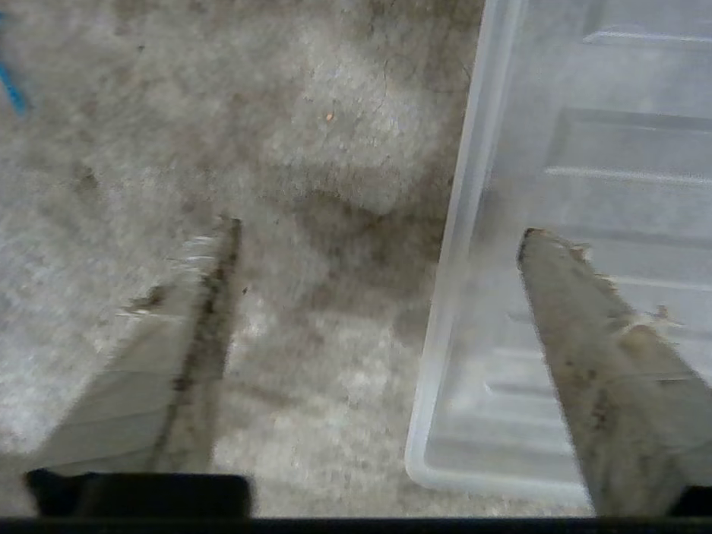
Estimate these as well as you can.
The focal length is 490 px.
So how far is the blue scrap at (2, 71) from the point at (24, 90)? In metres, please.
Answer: 0.007
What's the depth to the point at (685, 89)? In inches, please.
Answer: 5.1
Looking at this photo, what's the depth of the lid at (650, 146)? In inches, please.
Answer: 5.4
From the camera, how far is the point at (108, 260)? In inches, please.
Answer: 6.7
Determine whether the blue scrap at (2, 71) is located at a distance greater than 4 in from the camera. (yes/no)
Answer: Yes
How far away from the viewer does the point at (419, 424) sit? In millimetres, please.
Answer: 200
